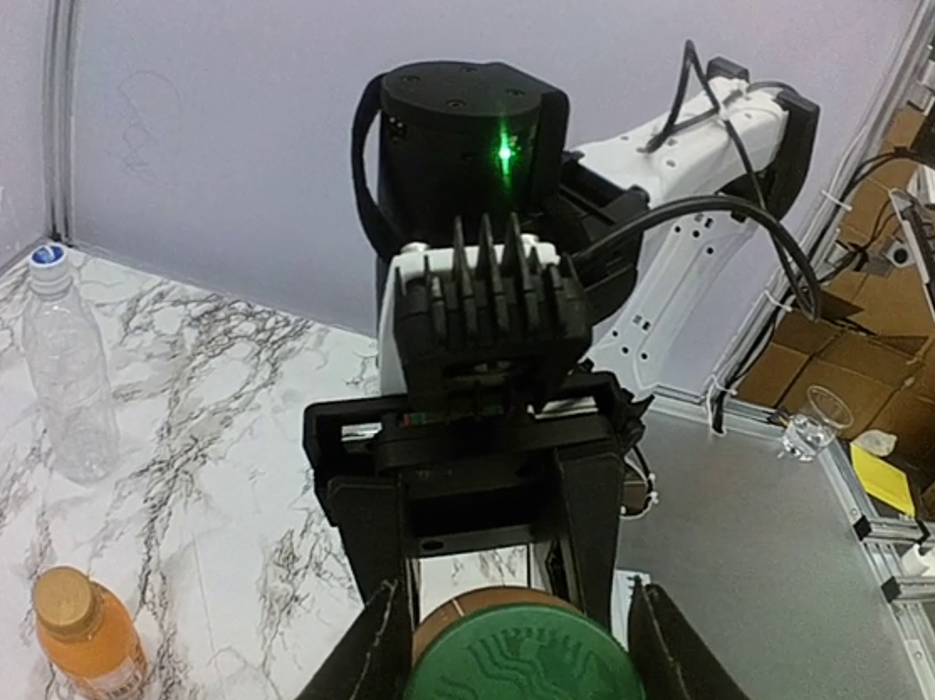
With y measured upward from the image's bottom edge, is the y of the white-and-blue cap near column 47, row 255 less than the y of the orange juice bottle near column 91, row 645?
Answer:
No.
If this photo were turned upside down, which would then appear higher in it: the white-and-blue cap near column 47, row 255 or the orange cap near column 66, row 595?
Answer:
The orange cap.
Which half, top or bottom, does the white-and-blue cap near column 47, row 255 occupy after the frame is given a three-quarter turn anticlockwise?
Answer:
Top.
